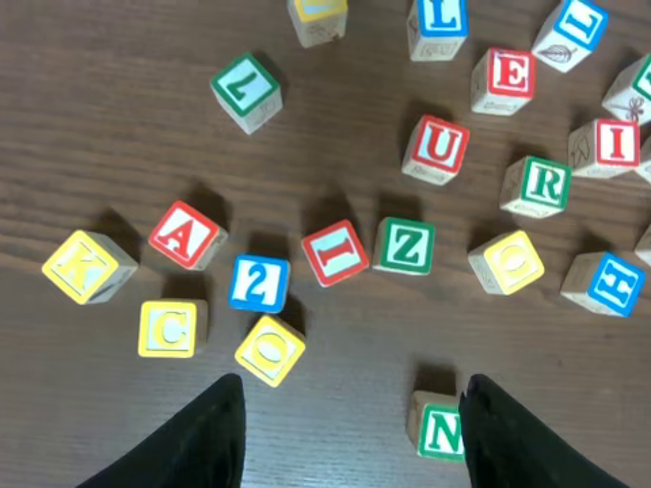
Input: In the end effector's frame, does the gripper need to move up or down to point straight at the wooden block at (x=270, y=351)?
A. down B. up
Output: A
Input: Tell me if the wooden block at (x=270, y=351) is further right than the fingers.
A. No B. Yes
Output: A
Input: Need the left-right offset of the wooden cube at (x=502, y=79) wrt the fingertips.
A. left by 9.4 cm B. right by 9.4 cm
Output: B
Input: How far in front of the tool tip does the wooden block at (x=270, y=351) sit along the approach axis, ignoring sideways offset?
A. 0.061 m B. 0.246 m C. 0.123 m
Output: C
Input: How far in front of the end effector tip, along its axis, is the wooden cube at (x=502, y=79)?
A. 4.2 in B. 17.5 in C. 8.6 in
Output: C
